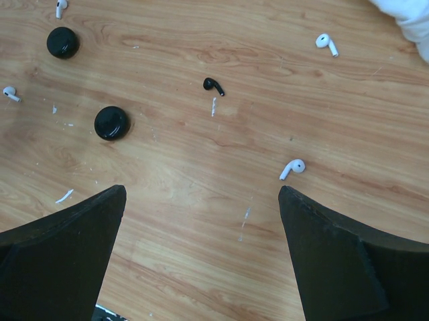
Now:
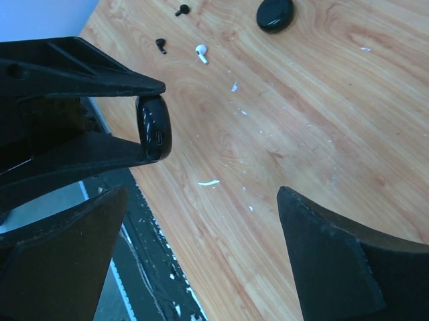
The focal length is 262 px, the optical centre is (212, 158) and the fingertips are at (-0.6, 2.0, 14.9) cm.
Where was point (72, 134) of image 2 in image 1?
out of view
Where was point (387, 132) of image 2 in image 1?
[171, 91]
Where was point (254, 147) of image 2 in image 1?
[90, 146]
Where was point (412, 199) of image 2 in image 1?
[202, 123]
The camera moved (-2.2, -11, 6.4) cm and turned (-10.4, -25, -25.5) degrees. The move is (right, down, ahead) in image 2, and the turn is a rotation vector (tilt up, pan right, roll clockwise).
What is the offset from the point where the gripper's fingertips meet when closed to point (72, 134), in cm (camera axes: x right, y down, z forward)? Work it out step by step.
Same point in image 1: out of view, so can't triangulate
Estimated depth ≈ 21.0 cm
Right of the camera = (x − centre x) × depth / focal length = (72 − 212) × 21.0 / 262 = -11.2 cm
Down from the camera = (y − centre y) × depth / focal length = (134 − 158) × 21.0 / 262 = -1.9 cm
From the fingertips = (right, down, depth) − fingertips = (-11.2, -1.9, 21.0) − (-0.6, 2.0, 14.9) = (-10.6, -3.9, 6.1) cm
Would the fingertips close on that exact spot? no
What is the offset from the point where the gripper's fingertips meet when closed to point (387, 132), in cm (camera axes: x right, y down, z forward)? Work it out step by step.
Same point in image 1: (171, 91)
Lens distortion: small
Corrected for the turn = (171, 91) rotated by (10.4, 25, 25.5) degrees = (335, 47)
Shift in y = 47 − 132 = -85 px
Pixels from centre = 47 − 158 = -111 px
Depth = (focal length × move down − pixels from centre × move ahead) / shift = (262 × (-11) − (-111) × 6.4) / (-85) = (-2882 − (-710.4)) / (-85) = -2171.6 / (-85) = 25.5 cm
Right of the camera ≈ 17.2 cm
Down from the camera ≈ -2.6 cm
From the fingertips = (right, down, depth) − fingertips = (17.2, -2.6, 25.5) − (-0.6, 2.0, 14.9) = (17.8, -4.6, 10.6) cm
Would the fingertips close on that exact spot? no
